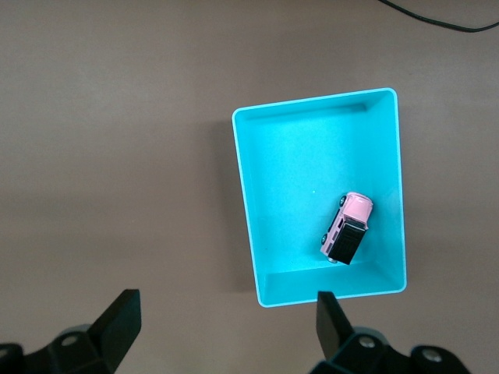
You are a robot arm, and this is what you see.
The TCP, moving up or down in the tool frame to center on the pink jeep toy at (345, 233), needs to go 2.3in down.
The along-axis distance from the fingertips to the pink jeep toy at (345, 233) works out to 13.7in.
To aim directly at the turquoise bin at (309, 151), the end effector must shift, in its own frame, up.
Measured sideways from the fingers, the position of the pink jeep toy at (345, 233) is 6.9in to the right.
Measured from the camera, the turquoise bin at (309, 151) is 21.7in away.
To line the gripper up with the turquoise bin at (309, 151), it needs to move 4.7in to the right.
